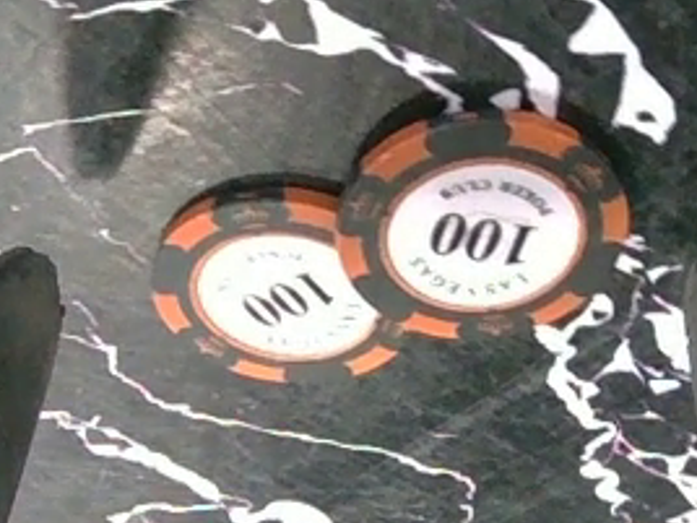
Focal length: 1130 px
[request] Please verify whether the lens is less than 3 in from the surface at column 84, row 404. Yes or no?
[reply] No
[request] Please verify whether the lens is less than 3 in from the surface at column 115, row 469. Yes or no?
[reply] No
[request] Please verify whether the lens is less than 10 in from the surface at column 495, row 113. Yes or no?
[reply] Yes
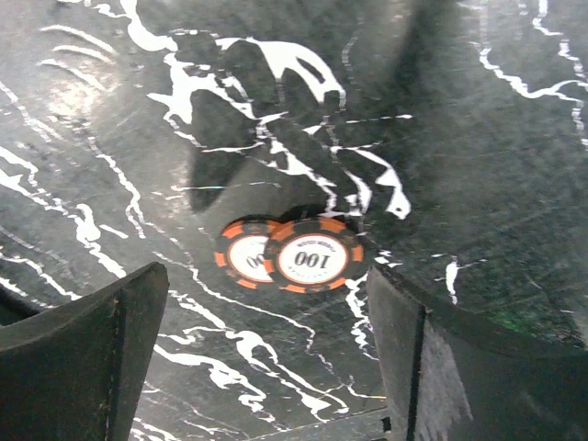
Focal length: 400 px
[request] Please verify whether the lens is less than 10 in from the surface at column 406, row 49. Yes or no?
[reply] Yes
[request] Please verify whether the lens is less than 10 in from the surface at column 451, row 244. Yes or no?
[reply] Yes
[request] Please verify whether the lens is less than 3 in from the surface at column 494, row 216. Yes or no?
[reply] No
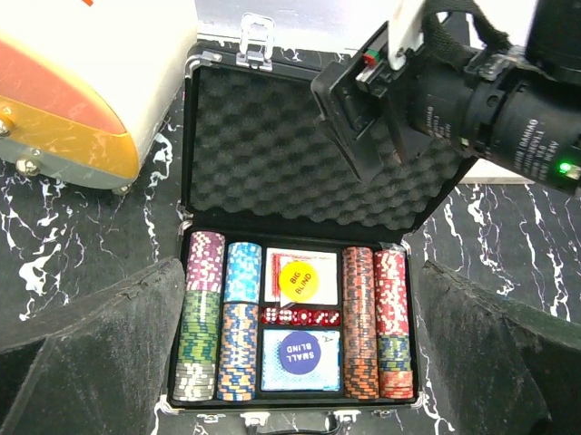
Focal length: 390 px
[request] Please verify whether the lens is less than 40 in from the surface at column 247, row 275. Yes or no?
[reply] Yes
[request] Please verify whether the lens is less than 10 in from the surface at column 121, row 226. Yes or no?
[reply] No
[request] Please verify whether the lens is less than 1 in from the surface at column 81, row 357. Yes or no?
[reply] No
